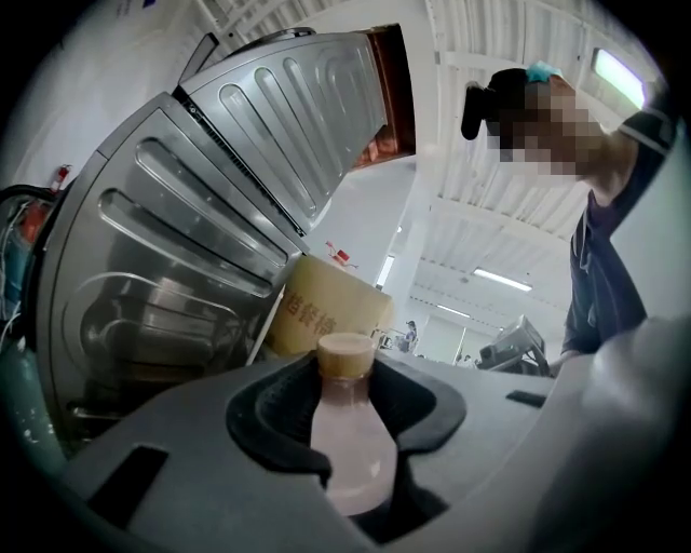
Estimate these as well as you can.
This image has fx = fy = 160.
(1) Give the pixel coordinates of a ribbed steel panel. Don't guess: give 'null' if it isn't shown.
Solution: 216,216
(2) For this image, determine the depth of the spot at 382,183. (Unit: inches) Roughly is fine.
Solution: From the viewpoint of this photo, the spot at 382,183 is 62in away.
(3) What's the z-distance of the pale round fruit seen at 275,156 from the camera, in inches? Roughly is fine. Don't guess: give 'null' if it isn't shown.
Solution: null
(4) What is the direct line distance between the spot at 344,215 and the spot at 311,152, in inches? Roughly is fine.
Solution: From the spot at 344,215 to the spot at 311,152 it is 47in.
